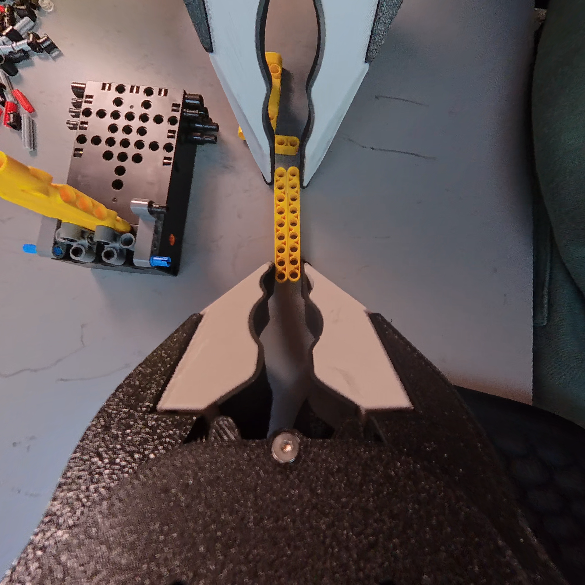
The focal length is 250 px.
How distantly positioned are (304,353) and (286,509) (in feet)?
0.350

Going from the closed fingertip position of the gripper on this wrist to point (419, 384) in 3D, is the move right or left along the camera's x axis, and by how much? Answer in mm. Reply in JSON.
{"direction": "right", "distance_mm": 36}

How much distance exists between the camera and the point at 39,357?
14.8cm

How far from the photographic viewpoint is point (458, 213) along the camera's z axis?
0.158 meters

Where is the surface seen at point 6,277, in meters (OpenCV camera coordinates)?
(-0.178, -0.010, 0.152)

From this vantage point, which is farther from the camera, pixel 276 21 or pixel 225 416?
pixel 276 21

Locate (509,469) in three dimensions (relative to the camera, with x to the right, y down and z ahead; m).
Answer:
(0.110, 0.089, 0.124)

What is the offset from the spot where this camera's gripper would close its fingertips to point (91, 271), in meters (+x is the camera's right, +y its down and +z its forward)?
(-0.126, 0.001, 0.001)

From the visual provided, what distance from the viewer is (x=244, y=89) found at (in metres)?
0.112

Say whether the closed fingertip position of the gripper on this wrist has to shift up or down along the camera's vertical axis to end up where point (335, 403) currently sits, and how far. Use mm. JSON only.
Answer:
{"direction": "down", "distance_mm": 46}

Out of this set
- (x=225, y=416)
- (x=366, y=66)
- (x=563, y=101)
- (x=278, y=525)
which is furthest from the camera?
(x=563, y=101)

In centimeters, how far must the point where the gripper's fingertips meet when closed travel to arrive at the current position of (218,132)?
10.5

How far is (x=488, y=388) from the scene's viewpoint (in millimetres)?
148

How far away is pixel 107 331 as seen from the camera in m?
0.150

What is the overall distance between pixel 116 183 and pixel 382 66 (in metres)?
0.187

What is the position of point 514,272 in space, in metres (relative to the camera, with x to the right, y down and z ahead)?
(0.139, -0.013, 0.154)

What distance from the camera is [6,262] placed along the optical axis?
153 millimetres

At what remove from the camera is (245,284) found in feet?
0.379

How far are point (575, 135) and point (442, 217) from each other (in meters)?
0.068

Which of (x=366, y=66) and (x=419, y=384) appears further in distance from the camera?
(x=366, y=66)

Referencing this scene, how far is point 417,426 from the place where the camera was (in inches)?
2.37

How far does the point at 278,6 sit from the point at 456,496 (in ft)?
0.887

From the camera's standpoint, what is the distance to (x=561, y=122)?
0.134 metres

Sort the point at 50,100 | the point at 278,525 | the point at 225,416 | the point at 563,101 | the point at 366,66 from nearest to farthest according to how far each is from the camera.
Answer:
the point at 278,525 < the point at 225,416 < the point at 366,66 < the point at 563,101 < the point at 50,100

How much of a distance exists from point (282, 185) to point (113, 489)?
153 mm

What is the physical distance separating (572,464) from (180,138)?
0.889ft

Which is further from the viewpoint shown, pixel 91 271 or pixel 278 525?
pixel 91 271
